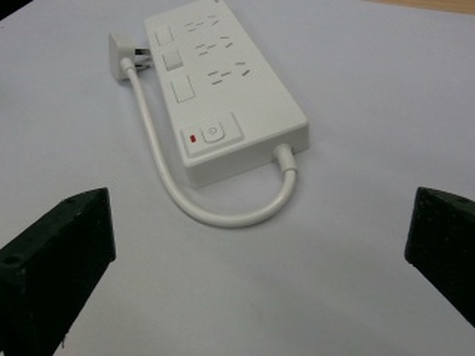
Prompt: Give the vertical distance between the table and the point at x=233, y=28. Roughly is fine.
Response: 25 mm

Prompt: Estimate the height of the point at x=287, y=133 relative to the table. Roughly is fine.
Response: 22 mm

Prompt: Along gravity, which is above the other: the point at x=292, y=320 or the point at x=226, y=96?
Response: the point at x=226, y=96

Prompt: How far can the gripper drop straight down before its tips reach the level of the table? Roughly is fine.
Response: 81 mm

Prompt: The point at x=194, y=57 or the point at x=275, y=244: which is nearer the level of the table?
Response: the point at x=275, y=244

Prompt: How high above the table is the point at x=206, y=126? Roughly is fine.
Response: 27 mm

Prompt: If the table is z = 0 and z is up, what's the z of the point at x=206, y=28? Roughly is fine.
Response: 25 mm

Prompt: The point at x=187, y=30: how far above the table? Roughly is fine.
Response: 25 mm

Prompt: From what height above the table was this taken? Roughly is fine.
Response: 175 mm

